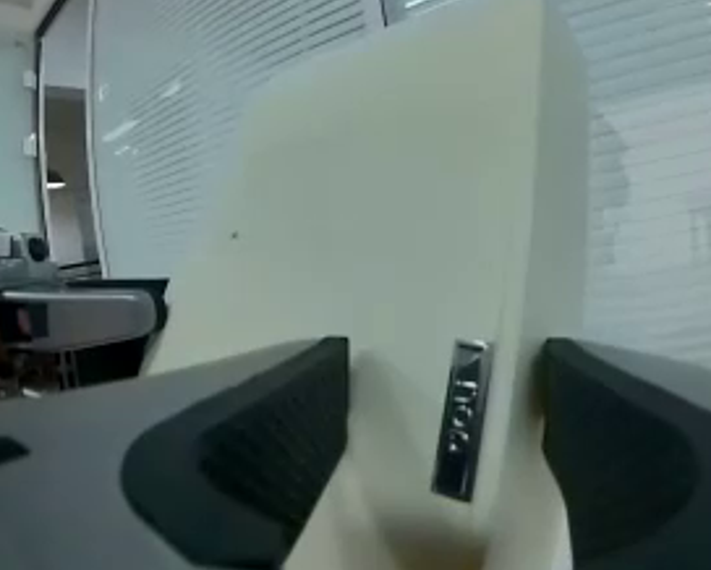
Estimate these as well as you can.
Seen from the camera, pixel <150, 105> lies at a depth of 906 mm.
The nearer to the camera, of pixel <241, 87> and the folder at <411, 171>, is the folder at <411, 171>.
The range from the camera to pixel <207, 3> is 708 mm.
